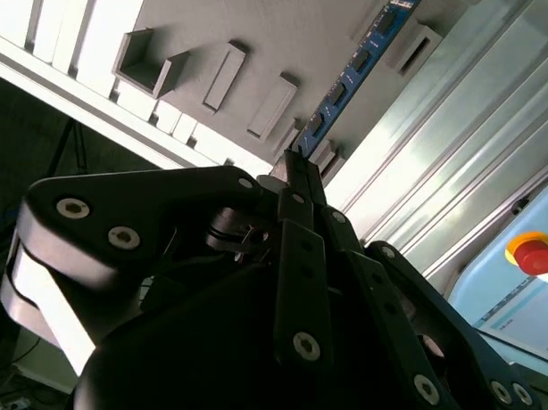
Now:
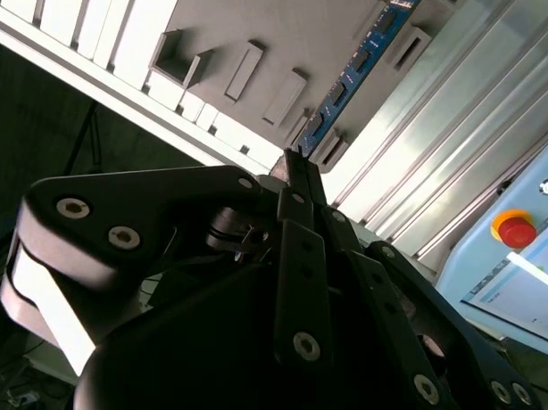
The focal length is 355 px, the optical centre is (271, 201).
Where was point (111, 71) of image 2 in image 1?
[73, 76]
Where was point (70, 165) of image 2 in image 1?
[53, 167]
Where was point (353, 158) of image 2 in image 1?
[351, 173]
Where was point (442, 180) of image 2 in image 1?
[451, 196]
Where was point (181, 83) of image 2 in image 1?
[150, 91]
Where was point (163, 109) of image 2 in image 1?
[135, 119]
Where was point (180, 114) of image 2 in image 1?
[154, 125]
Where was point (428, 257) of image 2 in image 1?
[436, 277]
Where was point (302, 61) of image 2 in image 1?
[291, 64]
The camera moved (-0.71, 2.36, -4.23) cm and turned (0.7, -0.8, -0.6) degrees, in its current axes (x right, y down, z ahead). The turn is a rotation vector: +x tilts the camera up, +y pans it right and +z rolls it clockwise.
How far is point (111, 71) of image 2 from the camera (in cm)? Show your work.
Same point in image 1: (73, 76)
Lens distortion: small
Corrected for the turn = (73, 76) rotated by (-0.7, 0.8, 0.6) degrees = (82, 80)
Parallax in x = 82 - 111 = -29 px
Pixels from centre = 82 - 271 = -189 px
Depth = (focal length · move right - pixels from centre · move ahead) / parallax = (355 · (-0.71) - (-189) · (-4.23)) / (-29) = (-252.05 - 799.47) / (-29) = -1051.52 / (-29) = 36.3 cm
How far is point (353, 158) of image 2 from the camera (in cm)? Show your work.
Same point in image 1: (351, 173)
Lens distortion: small
Corrected for the turn = (351, 173) rotated by (-0.7, 0.8, 0.6) degrees = (356, 178)
Parallax in y = 178 - 158 = 20 px
Pixels from centre = 178 - 201 = -23 px
Depth = (focal length · move down - pixels from centre · move ahead) / parallax = (355 · 2.36 - (-23) · (-4.23)) / 20 = (837.8 - 97.29) / 20 = 740.51 / 20 = 37.0 cm
